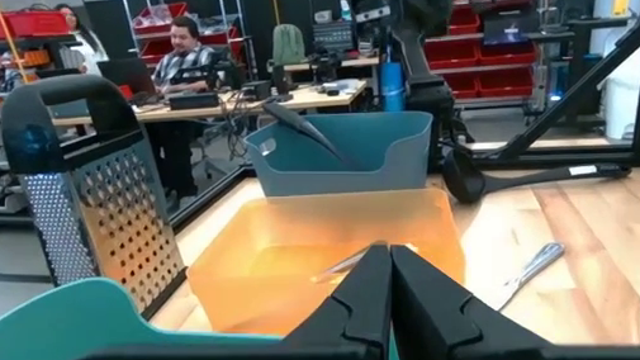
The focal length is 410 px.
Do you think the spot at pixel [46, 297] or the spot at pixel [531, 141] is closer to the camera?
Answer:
spot at pixel [46, 297]
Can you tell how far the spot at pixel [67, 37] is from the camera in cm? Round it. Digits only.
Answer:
274
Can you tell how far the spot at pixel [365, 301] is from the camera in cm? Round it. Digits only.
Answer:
7
